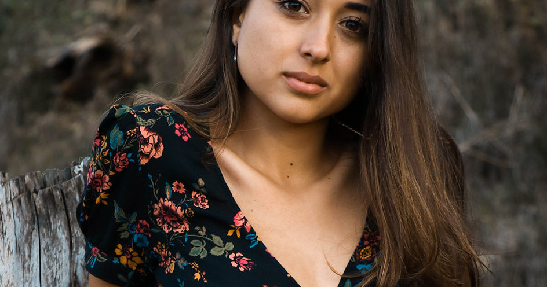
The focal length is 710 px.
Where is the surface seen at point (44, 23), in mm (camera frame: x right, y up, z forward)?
(-2150, 1131, 6589)

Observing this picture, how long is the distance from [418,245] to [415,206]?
119mm

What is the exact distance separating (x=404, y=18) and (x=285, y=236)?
0.74m

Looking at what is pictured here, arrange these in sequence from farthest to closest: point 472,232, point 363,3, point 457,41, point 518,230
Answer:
point 457,41 > point 518,230 > point 472,232 > point 363,3

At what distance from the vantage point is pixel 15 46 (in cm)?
642

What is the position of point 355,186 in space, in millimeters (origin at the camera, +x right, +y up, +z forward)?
(272, -141, 2351)

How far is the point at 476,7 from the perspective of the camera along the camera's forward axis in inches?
232

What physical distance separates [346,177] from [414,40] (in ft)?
1.65

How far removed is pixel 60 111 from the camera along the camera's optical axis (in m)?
6.23

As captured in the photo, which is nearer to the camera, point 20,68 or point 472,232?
point 472,232

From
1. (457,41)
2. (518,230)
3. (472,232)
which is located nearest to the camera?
(472,232)

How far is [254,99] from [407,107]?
48 centimetres

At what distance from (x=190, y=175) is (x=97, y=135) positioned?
307 mm

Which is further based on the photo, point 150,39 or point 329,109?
point 150,39

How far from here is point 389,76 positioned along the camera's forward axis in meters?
2.11

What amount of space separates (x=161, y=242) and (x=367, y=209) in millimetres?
664

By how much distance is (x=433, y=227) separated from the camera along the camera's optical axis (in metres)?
2.17

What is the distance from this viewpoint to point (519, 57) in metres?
5.56

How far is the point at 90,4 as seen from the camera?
22.5 ft

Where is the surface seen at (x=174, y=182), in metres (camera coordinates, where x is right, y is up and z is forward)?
(-0.29, -0.12, 2.08)

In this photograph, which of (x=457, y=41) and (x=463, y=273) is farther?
(x=457, y=41)

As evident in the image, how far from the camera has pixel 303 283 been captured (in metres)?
2.04

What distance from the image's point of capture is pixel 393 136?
85.7 inches
